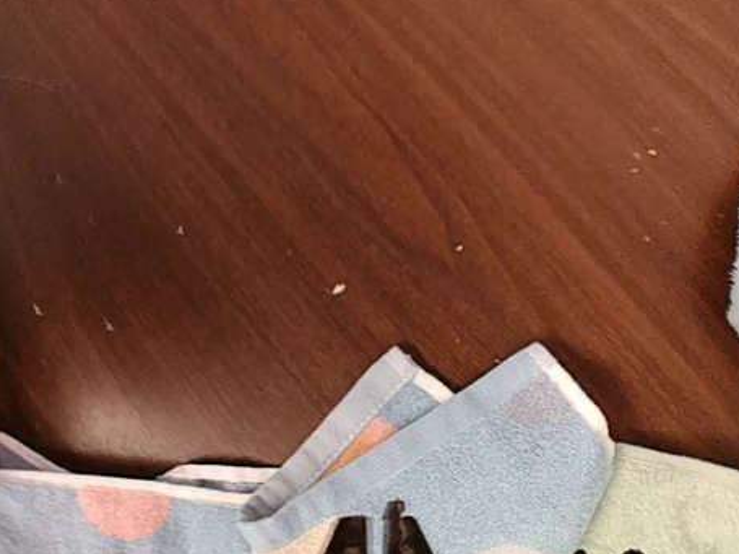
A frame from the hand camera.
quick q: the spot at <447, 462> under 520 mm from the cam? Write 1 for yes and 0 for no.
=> 1
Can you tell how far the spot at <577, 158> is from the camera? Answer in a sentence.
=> From where the picture was taken, the spot at <577, 158> is about 226 mm away.
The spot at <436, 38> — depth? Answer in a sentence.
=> The camera is separated from the spot at <436, 38> by 240 mm.
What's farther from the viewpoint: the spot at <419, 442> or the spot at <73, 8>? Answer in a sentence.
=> Ranking the spot at <419, 442> and the spot at <73, 8> by depth, the farther comes out as the spot at <73, 8>.
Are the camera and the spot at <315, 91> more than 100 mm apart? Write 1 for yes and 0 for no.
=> 1
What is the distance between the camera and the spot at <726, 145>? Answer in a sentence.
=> The depth at the spot at <726, 145> is 218 mm.
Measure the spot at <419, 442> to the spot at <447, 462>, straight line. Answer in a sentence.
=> The distance from the spot at <419, 442> to the spot at <447, 462> is 14 mm.
